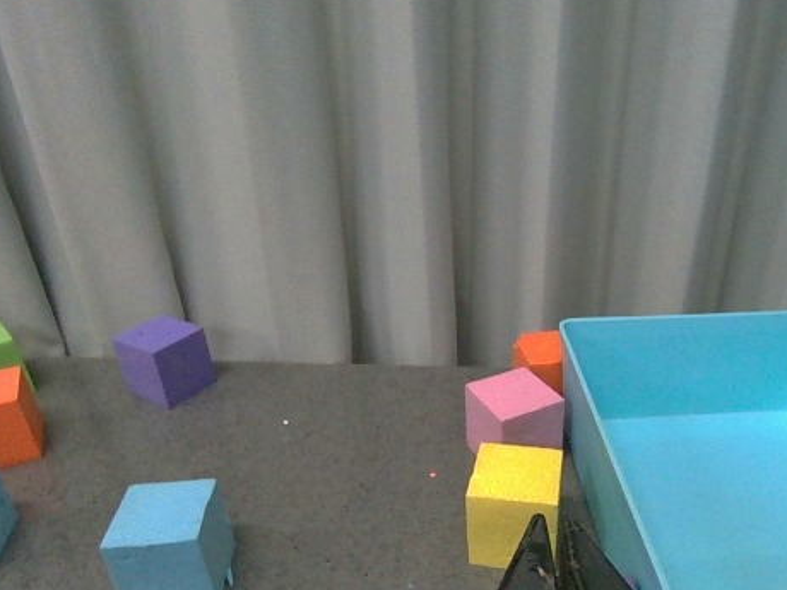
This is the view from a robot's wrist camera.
Do you know how wide the purple cube seen at (x=163, y=354) is, in mm? No need to be exact. Leave out the unit. 82
From this vantage point, how far off is the purple cube seen at (x=163, y=354), in mm? No need to be exact. Leave out the unit. 622
Calculate the distance from the purple cube seen at (x=163, y=354) to the yellow block seen at (x=517, y=477). (in mm) No need to be exact. Leave out the unit. 369
